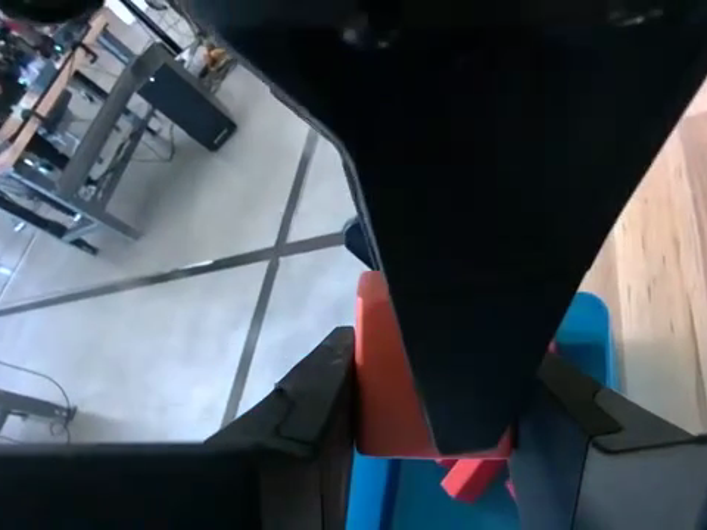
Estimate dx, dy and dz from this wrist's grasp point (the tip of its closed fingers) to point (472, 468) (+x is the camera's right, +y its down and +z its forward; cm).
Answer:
(6.6, 12.2, 21.7)

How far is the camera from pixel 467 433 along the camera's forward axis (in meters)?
0.086

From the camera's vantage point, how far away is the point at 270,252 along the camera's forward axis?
2242 mm

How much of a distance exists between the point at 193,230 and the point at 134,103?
4.845ft

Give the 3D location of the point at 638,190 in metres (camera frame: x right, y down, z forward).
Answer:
(0.239, -0.062, 0.384)

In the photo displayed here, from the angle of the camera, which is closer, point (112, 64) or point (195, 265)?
point (195, 265)

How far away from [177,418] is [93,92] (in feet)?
8.519

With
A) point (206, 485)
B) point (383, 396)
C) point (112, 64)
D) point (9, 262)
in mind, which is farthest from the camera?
point (9, 262)

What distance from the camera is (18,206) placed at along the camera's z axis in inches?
122.29

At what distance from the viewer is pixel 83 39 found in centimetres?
314.6

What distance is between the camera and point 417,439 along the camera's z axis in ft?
0.298

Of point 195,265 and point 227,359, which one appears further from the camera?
point 195,265

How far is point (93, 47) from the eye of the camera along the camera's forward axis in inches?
134.98

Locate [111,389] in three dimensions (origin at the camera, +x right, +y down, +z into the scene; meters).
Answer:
(-1.243, 0.642, 2.520)

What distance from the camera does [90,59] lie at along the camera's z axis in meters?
3.174

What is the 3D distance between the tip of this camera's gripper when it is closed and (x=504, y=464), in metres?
0.288

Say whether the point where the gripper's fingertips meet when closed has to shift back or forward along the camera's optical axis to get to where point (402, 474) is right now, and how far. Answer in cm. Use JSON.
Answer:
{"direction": "forward", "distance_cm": 28.1}

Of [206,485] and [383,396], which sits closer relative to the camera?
[206,485]

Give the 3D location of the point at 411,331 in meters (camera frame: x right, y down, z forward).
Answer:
(0.008, 0.009, 0.066)

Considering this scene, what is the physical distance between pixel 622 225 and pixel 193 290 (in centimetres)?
236.5

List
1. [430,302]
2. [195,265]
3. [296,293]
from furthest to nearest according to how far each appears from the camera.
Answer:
[195,265] > [296,293] > [430,302]

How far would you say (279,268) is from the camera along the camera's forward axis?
84.28 inches

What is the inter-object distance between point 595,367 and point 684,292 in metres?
0.082

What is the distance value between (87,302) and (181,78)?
61.68 inches

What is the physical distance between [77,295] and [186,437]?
192.5cm

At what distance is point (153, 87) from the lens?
2.845 metres

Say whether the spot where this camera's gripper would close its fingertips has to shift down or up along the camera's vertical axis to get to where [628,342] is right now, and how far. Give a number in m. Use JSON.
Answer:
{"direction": "down", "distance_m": 0.036}
